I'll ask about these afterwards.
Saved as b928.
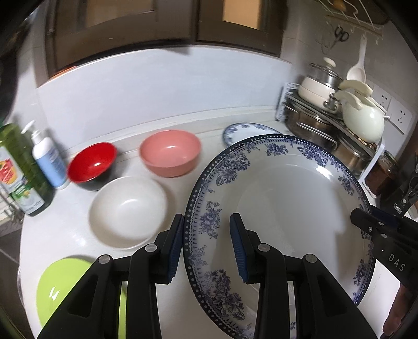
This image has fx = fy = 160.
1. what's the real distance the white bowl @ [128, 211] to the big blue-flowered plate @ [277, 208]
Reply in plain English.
Around 223 mm.
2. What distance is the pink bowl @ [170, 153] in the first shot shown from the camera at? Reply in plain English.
I'd estimate 333 mm.
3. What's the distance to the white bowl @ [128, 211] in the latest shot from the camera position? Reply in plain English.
The depth is 240 mm.
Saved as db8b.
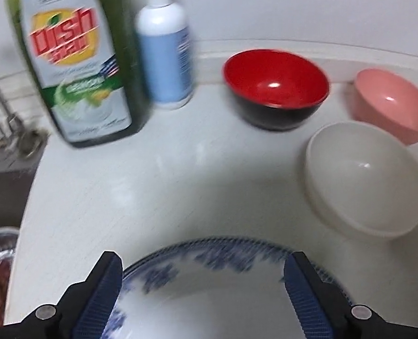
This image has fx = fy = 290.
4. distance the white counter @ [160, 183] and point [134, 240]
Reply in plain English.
Around 63 mm, point to point.
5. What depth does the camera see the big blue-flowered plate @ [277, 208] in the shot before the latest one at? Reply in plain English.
Close to 137 mm.
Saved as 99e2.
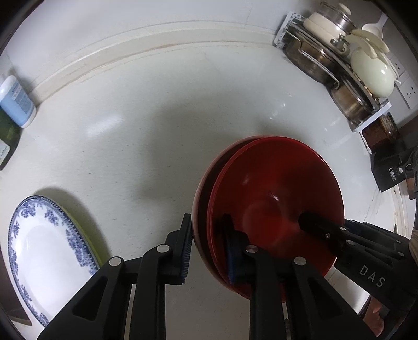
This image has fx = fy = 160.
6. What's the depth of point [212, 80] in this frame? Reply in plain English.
Roughly 235 mm from the viewpoint.
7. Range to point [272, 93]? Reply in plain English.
Around 254 mm.
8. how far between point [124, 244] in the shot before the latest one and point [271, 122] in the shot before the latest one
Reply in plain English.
I get 180 mm.
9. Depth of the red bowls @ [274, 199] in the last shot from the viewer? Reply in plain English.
It's about 151 mm away.
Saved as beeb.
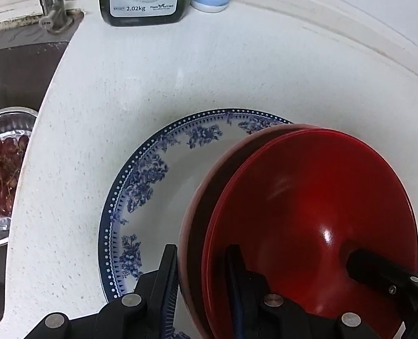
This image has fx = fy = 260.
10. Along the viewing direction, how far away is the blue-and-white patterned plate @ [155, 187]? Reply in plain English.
About 167 mm.
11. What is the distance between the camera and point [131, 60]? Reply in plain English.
Depth: 234 mm.
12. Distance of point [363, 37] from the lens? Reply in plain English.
That's 352 mm.
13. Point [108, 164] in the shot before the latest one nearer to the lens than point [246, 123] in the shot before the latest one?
Yes.
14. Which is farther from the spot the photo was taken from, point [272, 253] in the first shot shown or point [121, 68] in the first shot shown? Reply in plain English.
My answer is point [121, 68] in the first shot shown.
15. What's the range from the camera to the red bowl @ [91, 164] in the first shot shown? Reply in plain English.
Looks like 279 mm.
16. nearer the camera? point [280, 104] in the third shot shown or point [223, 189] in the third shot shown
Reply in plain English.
That's point [223, 189] in the third shot shown.
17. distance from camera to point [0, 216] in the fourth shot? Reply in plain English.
Maybe 275 mm.
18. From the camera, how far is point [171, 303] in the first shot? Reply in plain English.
I'd estimate 155 mm.
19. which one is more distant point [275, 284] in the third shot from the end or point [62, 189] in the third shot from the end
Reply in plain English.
Point [62, 189] in the third shot from the end is deeper.
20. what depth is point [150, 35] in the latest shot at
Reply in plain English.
Point [150, 35] in the latest shot sits about 255 mm away.
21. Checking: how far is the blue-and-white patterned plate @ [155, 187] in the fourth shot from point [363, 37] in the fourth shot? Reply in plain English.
It's about 439 mm.
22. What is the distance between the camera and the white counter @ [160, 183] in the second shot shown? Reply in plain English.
The camera is 269 mm from the white counter @ [160, 183] in the second shot shown.
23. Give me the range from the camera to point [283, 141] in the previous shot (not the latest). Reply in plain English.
Close to 117 mm.
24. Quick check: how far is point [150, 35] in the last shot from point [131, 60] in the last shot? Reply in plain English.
Straight line: 47 mm.
